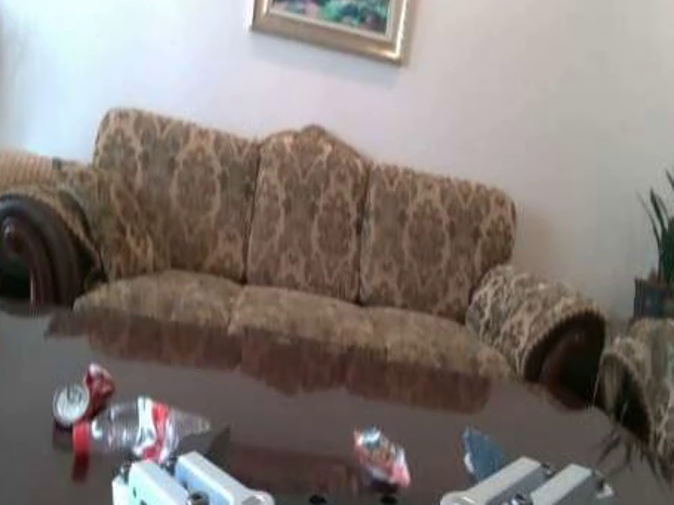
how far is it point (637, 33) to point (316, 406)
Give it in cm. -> Looks like 266.6 cm.
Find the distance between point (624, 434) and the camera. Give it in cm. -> Close to 118.4 cm.
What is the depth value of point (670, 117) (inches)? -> I'd estimate 109.3 in.
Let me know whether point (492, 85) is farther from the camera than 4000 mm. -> No.
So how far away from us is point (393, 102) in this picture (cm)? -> Maybe 259.6 cm.
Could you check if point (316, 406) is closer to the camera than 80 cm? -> No.
